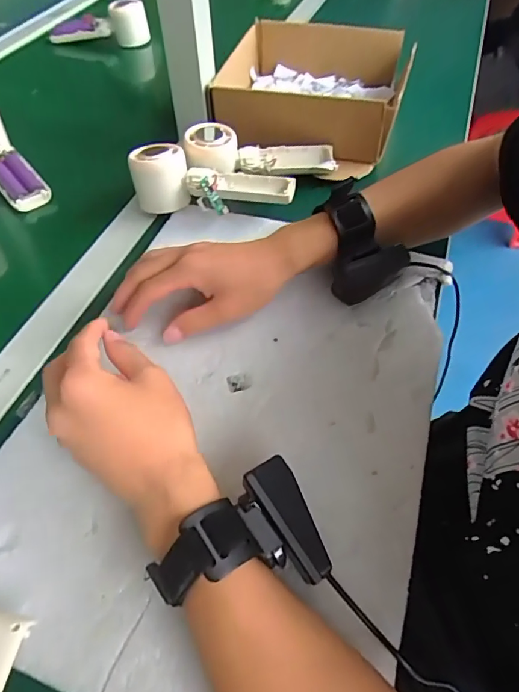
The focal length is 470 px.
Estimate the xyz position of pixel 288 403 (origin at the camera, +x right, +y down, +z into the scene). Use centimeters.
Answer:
(2.2, 4.3, 35.5)

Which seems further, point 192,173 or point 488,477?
point 192,173

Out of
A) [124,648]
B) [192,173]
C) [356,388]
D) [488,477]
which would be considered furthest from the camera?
[192,173]

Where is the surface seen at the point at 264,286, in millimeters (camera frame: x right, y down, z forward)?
(4, -48, 384)

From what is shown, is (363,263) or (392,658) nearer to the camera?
(392,658)

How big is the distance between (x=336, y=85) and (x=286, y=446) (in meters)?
0.54

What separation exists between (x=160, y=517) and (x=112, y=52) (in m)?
0.83

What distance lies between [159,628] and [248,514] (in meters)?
0.08

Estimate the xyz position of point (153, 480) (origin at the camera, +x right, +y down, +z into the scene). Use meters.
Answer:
(-0.057, 0.073, 0.256)

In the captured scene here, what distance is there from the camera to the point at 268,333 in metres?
0.39

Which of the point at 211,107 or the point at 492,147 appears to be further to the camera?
the point at 211,107

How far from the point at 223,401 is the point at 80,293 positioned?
0.19m

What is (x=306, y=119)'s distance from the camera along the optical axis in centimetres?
51.9

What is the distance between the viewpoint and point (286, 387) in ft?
1.19

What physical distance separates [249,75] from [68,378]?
54.3cm

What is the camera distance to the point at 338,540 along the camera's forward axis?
11.72 inches

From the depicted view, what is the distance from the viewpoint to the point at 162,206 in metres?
0.48

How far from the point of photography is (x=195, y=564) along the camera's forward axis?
22.7 cm

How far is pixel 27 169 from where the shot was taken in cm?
52.2

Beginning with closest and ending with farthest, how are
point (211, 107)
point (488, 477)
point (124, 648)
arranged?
point (124, 648) → point (488, 477) → point (211, 107)

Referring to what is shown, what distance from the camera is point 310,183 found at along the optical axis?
0.52 meters

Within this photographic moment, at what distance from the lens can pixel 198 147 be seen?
1.592 ft

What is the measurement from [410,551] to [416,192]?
0.28 metres
